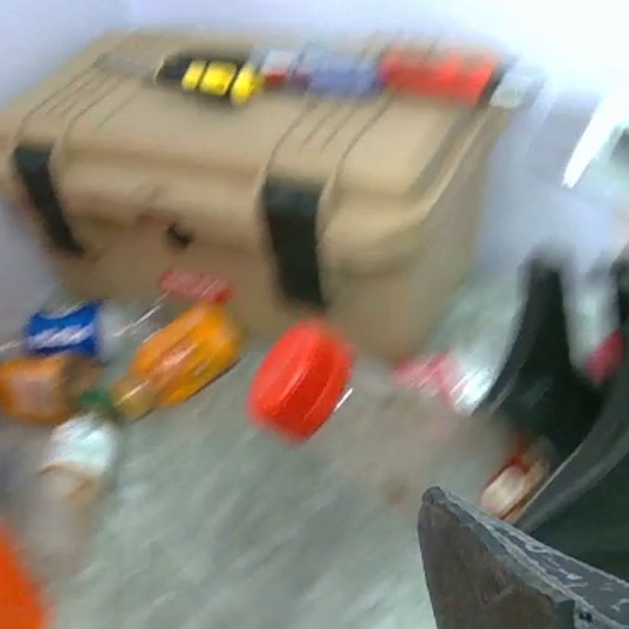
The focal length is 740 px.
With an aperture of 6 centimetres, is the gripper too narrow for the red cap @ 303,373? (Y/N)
N

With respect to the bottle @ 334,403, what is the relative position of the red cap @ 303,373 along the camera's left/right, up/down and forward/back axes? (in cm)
1.1 centimetres left / 1.0 centimetres up / 0.6 centimetres back

